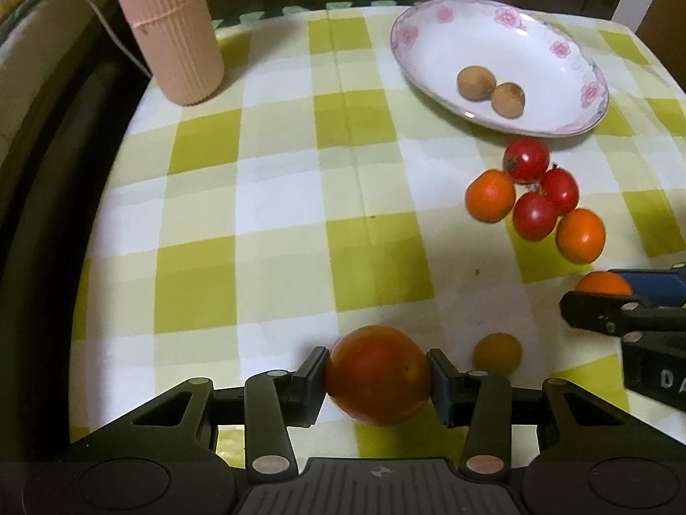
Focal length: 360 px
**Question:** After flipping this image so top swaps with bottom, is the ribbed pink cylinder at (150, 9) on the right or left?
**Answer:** Left.

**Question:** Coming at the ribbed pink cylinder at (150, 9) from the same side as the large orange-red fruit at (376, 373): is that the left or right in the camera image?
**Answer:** Right.

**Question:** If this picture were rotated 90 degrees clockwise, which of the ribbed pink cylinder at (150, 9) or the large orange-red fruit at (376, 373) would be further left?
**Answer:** The large orange-red fruit.

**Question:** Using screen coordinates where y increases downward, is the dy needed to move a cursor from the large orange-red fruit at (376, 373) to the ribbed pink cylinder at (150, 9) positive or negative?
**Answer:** Negative.

